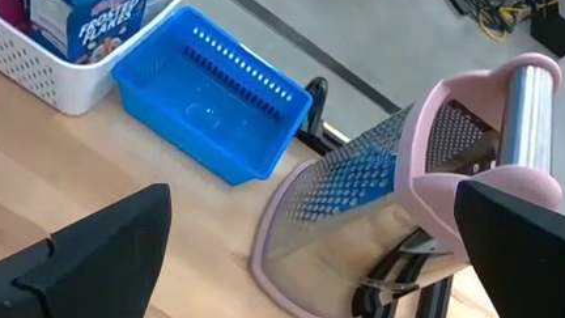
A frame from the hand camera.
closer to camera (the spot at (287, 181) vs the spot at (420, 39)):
The spot at (287, 181)
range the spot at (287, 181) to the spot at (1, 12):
27 centimetres
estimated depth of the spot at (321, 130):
45 centimetres
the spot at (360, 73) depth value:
186 centimetres
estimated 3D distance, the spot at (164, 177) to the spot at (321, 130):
17 centimetres
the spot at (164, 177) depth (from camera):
37 centimetres
